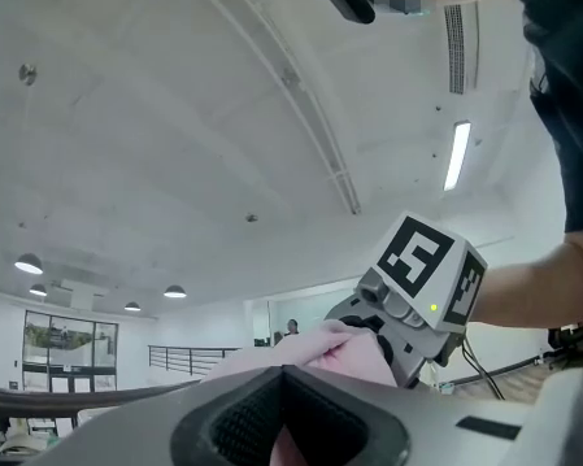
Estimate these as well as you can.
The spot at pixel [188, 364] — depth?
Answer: 462.6 centimetres
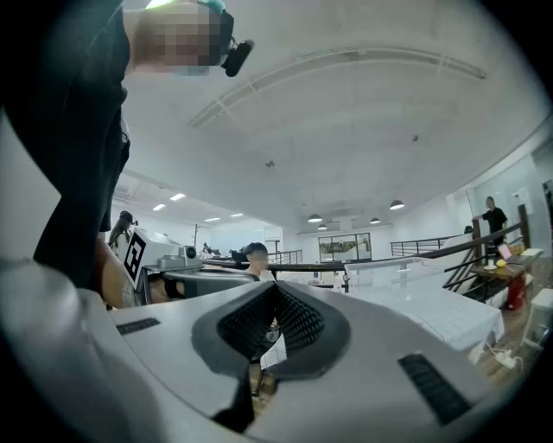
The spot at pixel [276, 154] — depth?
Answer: 330.3 centimetres
